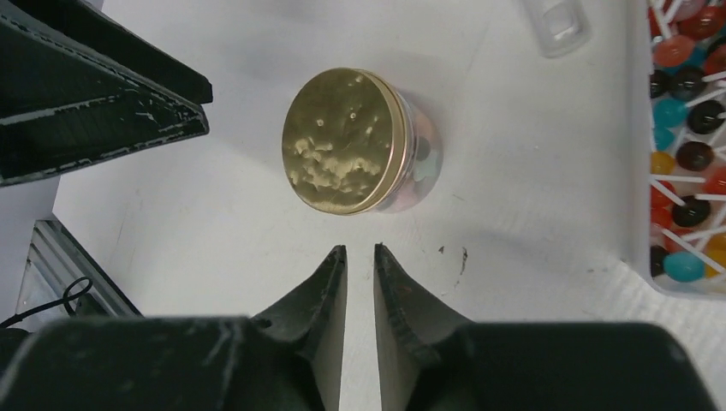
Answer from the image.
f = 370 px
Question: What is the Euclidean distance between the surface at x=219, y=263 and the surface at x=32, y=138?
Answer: 0.223 meters.

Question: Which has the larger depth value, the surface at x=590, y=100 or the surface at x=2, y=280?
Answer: The surface at x=2, y=280.

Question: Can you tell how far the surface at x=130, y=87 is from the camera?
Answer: 0.157 meters.

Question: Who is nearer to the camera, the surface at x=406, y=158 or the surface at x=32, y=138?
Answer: The surface at x=32, y=138.

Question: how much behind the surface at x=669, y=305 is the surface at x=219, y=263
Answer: 0.175 meters.

